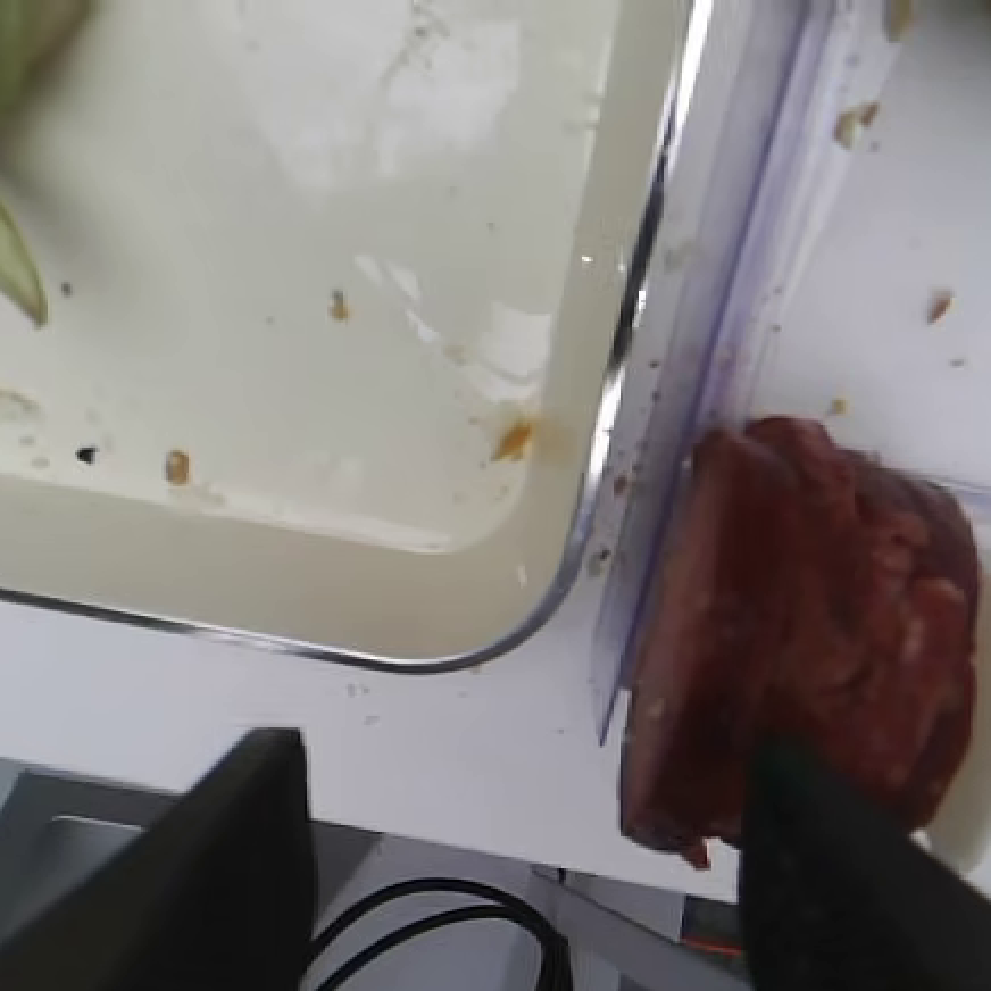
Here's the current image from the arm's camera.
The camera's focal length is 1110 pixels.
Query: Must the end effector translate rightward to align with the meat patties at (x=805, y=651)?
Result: Yes.
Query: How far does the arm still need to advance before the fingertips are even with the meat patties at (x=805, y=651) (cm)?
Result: It's 2.6 cm.
